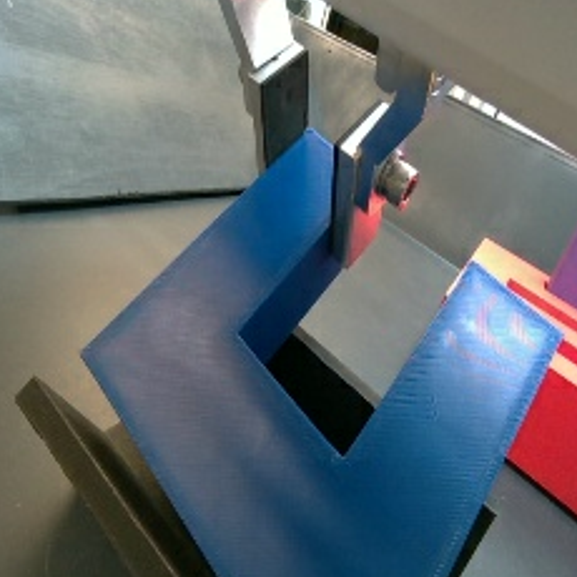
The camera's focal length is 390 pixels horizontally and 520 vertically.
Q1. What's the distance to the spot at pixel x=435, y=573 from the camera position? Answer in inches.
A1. 4.8 in

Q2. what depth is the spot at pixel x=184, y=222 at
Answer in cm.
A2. 31.3 cm

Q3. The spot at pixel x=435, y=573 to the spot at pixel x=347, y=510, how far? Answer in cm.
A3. 3.0 cm

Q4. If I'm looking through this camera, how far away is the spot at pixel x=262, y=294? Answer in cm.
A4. 16.9 cm

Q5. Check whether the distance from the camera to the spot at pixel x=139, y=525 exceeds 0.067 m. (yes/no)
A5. yes

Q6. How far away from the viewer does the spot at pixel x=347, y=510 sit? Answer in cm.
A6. 13.0 cm

